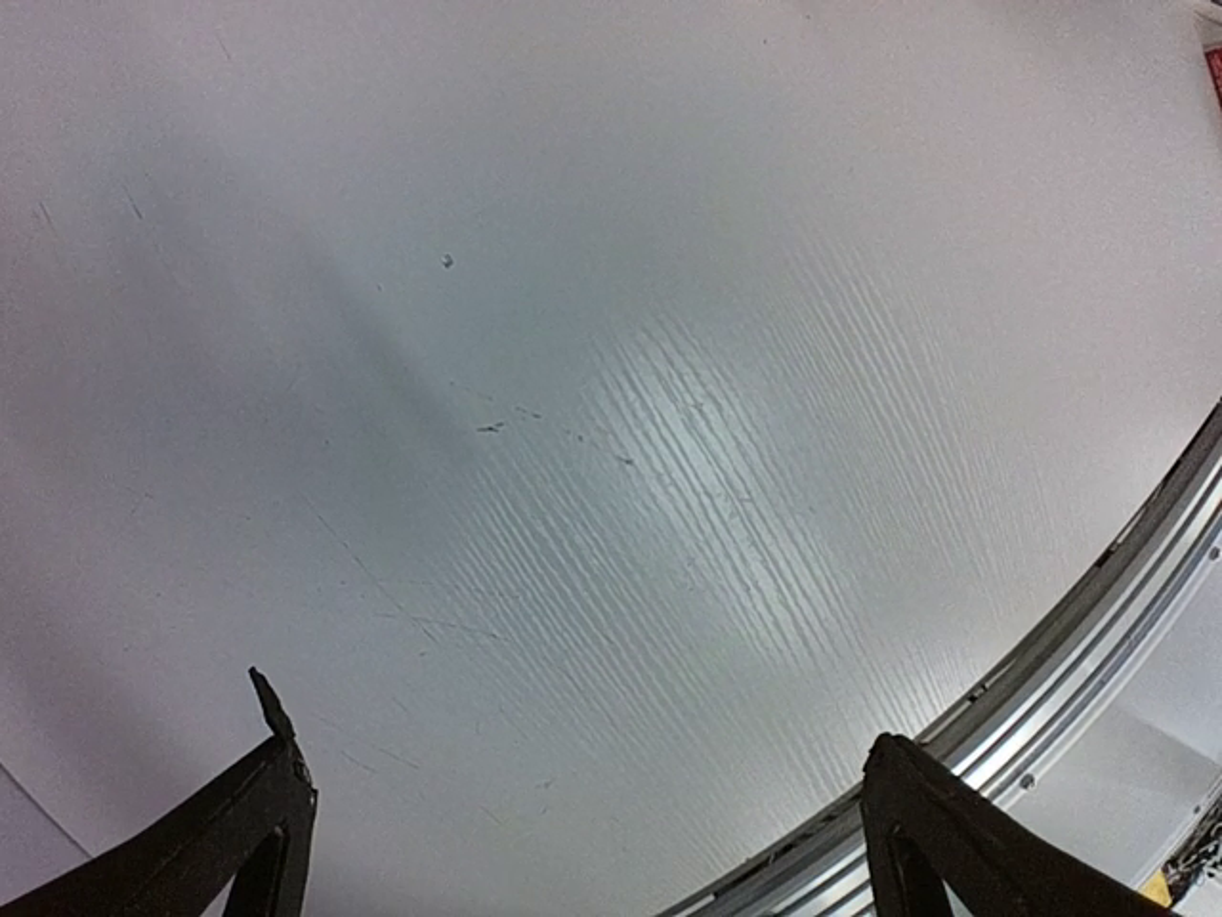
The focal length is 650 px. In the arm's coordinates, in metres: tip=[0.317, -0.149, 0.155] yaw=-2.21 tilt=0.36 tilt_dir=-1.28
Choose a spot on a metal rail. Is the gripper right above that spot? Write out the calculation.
Metal rail: pixel (1045, 692)
Where the gripper would land: (504, 524)
Gap right in the picture ≈ 0.317 m
Gap up in the picture ≈ -0.133 m
Picture right, in the arm's axes = (cos(yaw), sin(yaw)) = (cos(-2.21), sin(-2.21)) = (-0.597, -0.803)
Picture up, in the arm's axes = (-sin(yaw), cos(yaw)) = (0.803, -0.597)
Move = gap right · picture right + gap up · picture up = 0.317 · (-0.597, -0.803) + (-0.133) · (0.803, -0.597) = (-0.296, -0.175) m
Target = tip + move = (0.317, -0.149) + (-0.296, -0.175) = (0.021, -0.324) m
Distance to move = √((-0.296)² + (-0.175)²) = 0.344 m
Lined up (within 0.02 m)? 0.344 ≥ 0.02, so no
